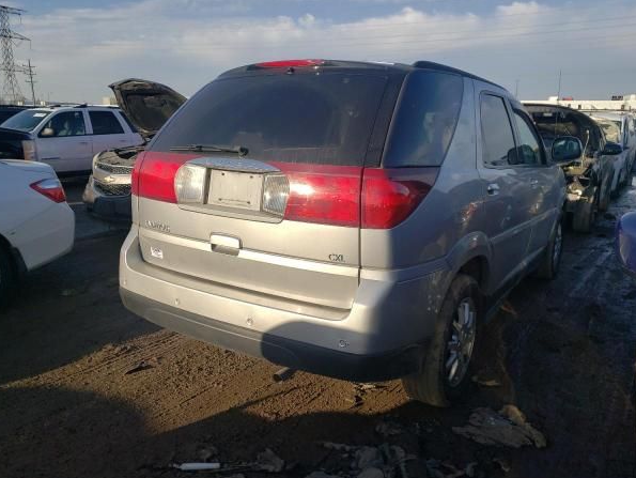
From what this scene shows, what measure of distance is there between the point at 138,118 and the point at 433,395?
24.7 feet

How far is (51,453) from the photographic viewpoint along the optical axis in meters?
2.70

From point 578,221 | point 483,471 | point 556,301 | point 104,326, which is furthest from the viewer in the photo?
point 578,221

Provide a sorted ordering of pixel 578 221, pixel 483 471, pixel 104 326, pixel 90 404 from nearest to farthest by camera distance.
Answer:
pixel 483 471
pixel 90 404
pixel 104 326
pixel 578 221

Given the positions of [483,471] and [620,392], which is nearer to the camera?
[483,471]

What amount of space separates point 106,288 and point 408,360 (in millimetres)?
3586

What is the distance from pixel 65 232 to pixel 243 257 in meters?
2.94

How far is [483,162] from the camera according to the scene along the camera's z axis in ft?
10.9

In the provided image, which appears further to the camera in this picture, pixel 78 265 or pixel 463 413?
pixel 78 265

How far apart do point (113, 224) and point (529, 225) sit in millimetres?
4919

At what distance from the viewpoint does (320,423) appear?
301cm

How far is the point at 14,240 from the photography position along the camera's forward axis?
177 inches

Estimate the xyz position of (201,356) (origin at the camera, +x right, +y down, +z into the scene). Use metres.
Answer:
(-0.84, 0.85, 3.85)

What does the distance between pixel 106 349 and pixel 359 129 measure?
8.46ft

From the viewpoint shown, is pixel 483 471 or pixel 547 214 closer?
pixel 483 471

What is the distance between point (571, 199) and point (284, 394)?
6324mm

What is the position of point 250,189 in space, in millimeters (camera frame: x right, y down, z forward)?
(-335, -245, 2660)

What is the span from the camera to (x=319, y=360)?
2.55m

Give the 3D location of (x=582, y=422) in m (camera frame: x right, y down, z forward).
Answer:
(1.52, 1.06, 3.10)

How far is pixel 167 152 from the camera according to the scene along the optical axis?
3055 mm

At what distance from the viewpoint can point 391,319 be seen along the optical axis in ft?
8.13

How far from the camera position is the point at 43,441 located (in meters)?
2.80

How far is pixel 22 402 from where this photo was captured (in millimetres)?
3168
